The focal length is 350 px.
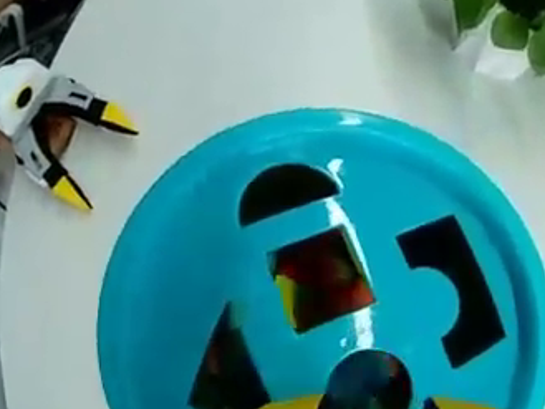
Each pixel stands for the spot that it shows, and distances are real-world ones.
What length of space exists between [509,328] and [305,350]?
0.094m

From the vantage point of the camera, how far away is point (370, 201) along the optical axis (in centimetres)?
14.5

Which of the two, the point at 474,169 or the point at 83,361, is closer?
the point at 474,169

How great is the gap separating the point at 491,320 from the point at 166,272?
140mm

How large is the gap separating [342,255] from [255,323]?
0.044 metres

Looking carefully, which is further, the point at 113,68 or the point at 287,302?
the point at 113,68

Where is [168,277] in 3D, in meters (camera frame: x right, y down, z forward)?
(-0.042, 0.027, 0.132)

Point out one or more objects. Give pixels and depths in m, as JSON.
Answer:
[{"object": "red toy block", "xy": [323, 282], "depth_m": 0.132}]

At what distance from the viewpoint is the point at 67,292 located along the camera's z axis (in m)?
0.321

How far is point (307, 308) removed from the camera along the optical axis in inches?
5.07

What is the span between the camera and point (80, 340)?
304mm

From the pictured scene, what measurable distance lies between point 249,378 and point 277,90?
1.126 feet

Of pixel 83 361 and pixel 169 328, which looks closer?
pixel 169 328

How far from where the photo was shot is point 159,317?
0.127 meters

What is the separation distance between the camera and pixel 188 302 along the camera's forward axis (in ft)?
0.427

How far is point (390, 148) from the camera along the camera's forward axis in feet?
0.485

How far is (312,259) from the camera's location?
136mm

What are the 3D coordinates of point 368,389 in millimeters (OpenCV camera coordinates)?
(34, 72, 117)
